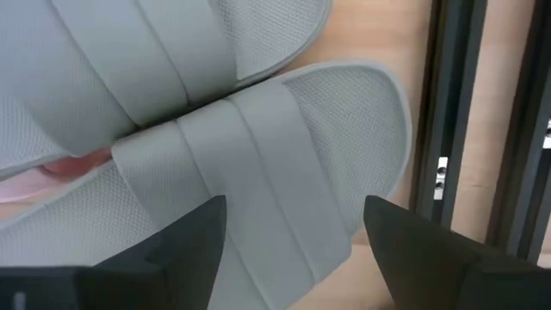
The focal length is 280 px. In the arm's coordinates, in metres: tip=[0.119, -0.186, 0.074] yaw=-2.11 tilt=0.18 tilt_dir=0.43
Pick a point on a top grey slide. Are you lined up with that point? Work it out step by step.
Top grey slide: at (257, 164)
Spot straight below the gripper: (302, 185)
Offset right in the picture ≈ -0.020 m
Offset up in the picture ≈ 0.012 m
Picture right, in the arm's axes = (cos(yaw), sin(yaw)) = (cos(-2.11), sin(-2.11)) = (-0.513, -0.858)
Picture up, in the arm's axes = (-sin(yaw), cos(yaw)) = (0.858, -0.513)
Move = offset right · picture right + offset up · picture up = -0.020 · (-0.513, -0.858) + 0.012 · (0.858, -0.513) = (0.021, 0.011) m
Target = tip + move = (0.119, -0.186) + (0.021, 0.011) = (0.140, -0.175) m
Length of the move = √(0.021² + 0.011²) = 0.024 m
Lined up (within 0.02 m)? 0.024 ≥ 0.02, so no
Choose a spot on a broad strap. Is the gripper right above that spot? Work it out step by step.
Broad strap: at (250, 147)
Spot straight below the gripper: (302, 185)
Offset right in the picture ≈ -0.023 m
Offset up in the picture ≈ 0.019 m
Picture right, in the arm's axes = (cos(yaw), sin(yaw)) = (cos(-2.11), sin(-2.11)) = (-0.513, -0.858)
Picture up, in the arm's axes = (-sin(yaw), cos(yaw)) = (0.858, -0.513)
Move = offset right · picture right + offset up · picture up = -0.023 · (-0.513, -0.858) + 0.019 · (0.858, -0.513) = (0.028, 0.010) m
Target = tip + move = (0.119, -0.186) + (0.028, 0.010) = (0.147, -0.176) m
Length of the move = √(0.028² + 0.010²) = 0.030 m
Lined up (within 0.02 m)? 0.030 ≥ 0.02, so no
